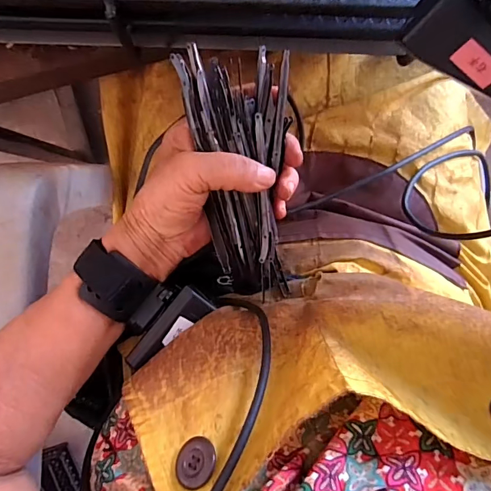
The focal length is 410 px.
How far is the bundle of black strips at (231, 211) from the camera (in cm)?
27.8
